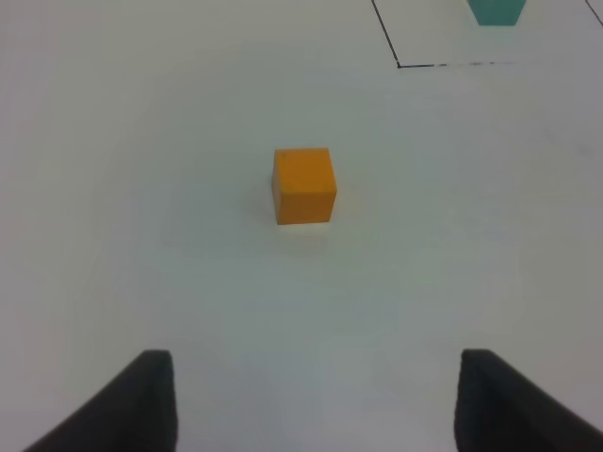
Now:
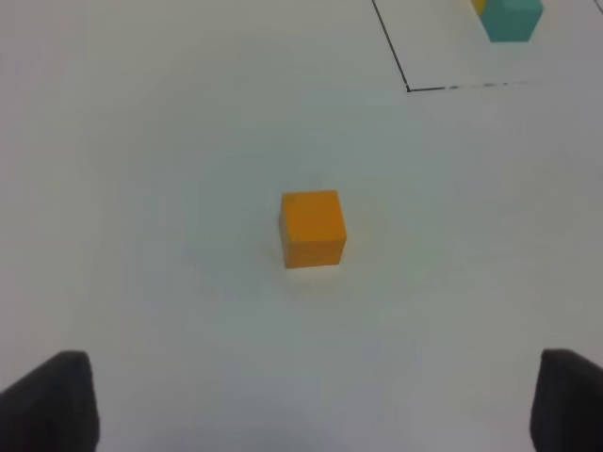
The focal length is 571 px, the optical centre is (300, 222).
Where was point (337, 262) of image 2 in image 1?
[328, 219]
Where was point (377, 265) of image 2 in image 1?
[366, 223]
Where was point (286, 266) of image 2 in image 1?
[278, 223]
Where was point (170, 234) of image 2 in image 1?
[164, 189]
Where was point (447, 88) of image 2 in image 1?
[436, 65]
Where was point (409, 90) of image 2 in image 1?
[399, 67]
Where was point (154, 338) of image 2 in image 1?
[146, 284]
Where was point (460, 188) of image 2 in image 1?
[448, 156]
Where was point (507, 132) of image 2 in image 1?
[494, 106]
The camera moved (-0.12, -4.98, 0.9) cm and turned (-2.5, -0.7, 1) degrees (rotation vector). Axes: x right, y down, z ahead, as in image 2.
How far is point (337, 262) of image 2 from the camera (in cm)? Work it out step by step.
In image 1: (328, 219)
Lens distortion: small
With the camera's turn undone = (328, 219) rotated by (2.5, 0.7, -1) degrees = (335, 194)
Parallax in y = 194 - 262 = -68 px
Pixels from centre = 194 - 222 = -28 px
Depth = (focal length * move down - pixels from centre * move ahead) / parallax = (571 * (-4.98) - (-28) * 0.9) / (-68) = (-2843.58 - (-25.2)) / (-68) = -2818.38 / (-68) = 41.4 cm
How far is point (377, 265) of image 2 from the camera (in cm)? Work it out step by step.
In image 1: (366, 223)
Lens distortion: small
With the camera's turn undone = (366, 223) rotated by (2.5, 0.7, -1) degrees = (373, 197)
Parallax in y = 197 - 265 = -68 px
Pixels from centre = 197 - 222 = -25 px
Depth = (focal length * move down - pixels from centre * move ahead) / parallax = (571 * (-4.98) - (-25) * 0.9) / (-68) = (-2843.58 - (-22.5)) / (-68) = -2821.08 / (-68) = 41.5 cm
